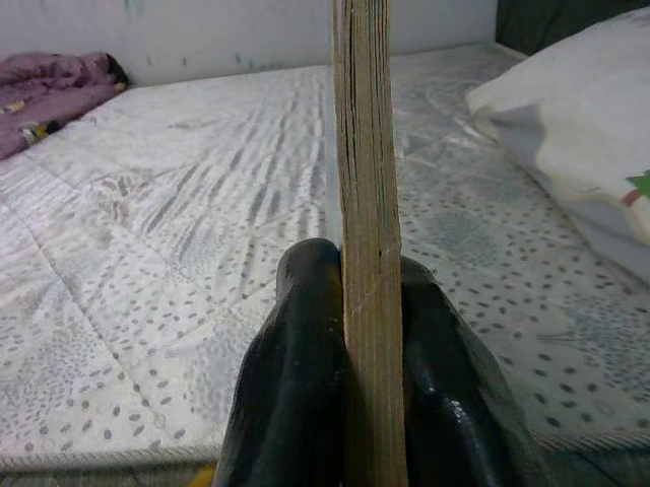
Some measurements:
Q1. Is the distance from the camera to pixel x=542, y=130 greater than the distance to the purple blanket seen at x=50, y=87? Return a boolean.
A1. false

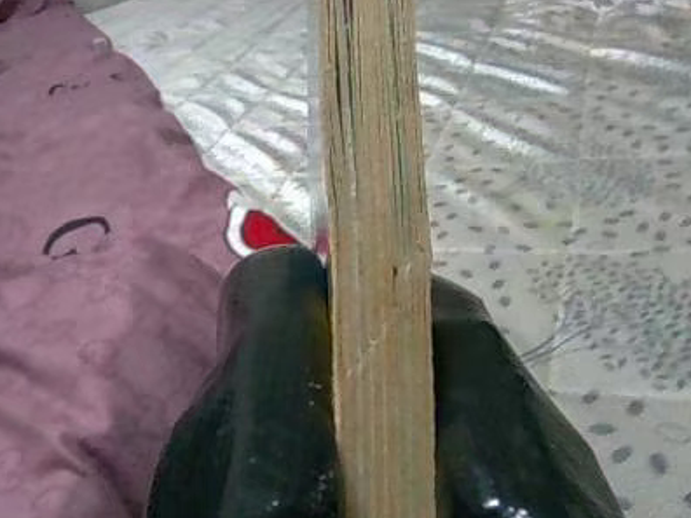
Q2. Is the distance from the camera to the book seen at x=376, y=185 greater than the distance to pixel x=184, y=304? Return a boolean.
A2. false

